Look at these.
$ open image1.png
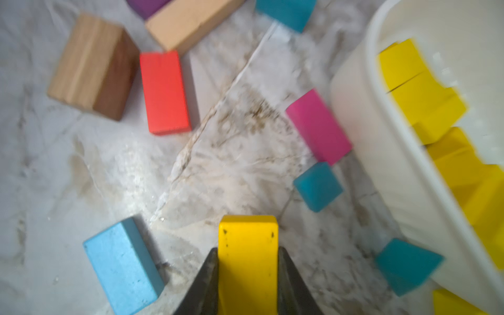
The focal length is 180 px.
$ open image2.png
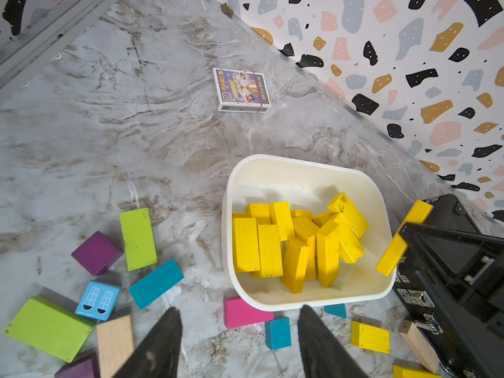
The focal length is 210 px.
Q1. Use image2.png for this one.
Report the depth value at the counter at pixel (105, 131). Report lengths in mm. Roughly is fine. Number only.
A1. 249

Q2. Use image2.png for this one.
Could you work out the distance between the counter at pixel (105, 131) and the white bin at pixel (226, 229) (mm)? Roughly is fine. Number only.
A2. 185

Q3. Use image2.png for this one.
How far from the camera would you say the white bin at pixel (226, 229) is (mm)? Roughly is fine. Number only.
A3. 215

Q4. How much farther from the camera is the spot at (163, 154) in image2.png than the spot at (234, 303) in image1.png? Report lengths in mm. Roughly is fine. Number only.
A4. 189

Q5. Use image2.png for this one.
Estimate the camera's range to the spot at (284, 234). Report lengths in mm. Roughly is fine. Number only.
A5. 277

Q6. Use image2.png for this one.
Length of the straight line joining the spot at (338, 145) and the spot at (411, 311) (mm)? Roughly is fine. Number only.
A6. 284

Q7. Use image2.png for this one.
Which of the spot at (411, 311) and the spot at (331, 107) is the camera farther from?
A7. spot at (331, 107)

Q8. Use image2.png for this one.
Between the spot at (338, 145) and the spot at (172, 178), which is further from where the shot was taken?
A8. spot at (338, 145)

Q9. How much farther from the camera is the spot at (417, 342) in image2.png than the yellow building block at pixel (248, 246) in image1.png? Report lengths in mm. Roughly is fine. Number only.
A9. 258

